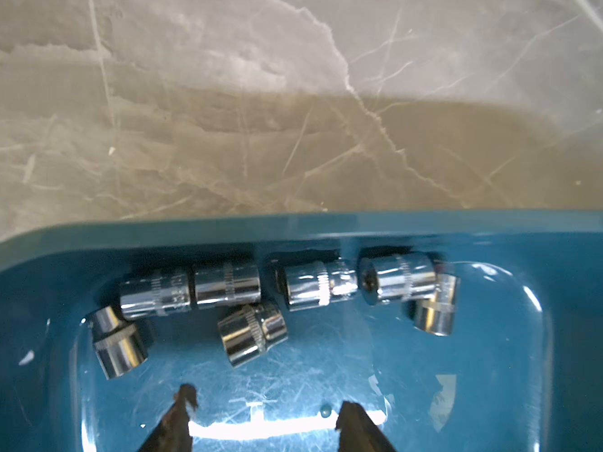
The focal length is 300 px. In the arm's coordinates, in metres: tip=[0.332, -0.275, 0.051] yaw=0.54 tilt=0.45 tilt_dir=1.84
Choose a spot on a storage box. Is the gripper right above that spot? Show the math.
Storage box: pixel (601, 314)
Going straight down, the gripper lands at: (249, 366)
Offset right in the image ≈ 0.148 m
Offset up in the image ≈ 0.023 m
Image right, in the arm's axes = (cos(yaw), sin(yaw)) = (cos(0.54), sin(0.54)) = (0.858, 0.514)
Image up, in the arm's axes = (-sin(yaw), cos(yaw)) = (-0.514, 0.858)
Move = offset right × image right + offset up × image up = 0.148 × (0.858, 0.514) + 0.023 × (-0.514, 0.858) = (0.115, 0.096) m
Goal = tip + move = (0.332, -0.275) + (0.115, 0.096) = (0.447, -0.179) m
Length of the move = √(0.115² + 0.096²) = 0.150 m
Lined up (within 0.02 m)? 0.150 ≥ 0.02, so no
